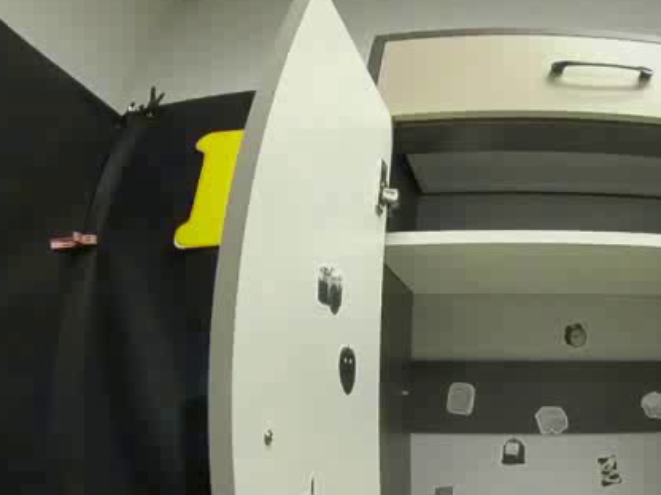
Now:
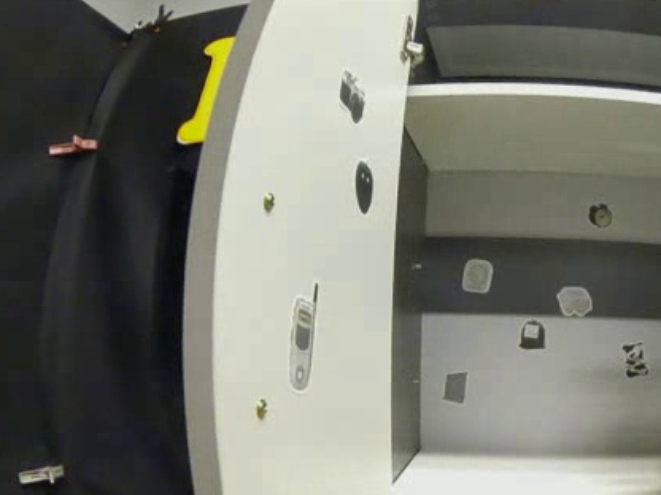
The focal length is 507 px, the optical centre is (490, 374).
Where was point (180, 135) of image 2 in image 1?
[177, 239]
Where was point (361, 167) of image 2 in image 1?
[344, 352]
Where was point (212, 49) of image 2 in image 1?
[205, 145]
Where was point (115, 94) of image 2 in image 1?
[111, 185]
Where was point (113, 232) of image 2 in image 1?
[118, 331]
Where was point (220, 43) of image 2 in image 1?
[214, 139]
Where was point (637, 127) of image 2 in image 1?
[604, 261]
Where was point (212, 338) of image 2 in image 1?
out of view
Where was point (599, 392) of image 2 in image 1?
out of view
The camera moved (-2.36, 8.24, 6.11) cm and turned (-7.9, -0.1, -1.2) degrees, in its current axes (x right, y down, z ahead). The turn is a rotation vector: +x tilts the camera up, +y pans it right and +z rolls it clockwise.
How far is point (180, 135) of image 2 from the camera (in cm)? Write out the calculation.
Match in image 1: (177, 239)
Lens distortion: too large to triangulate
Depth ≈ 74.4 cm
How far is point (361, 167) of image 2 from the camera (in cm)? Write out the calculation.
Match in image 1: (344, 352)
Lens distortion: too large to triangulate
Depth ≈ 31.2 cm
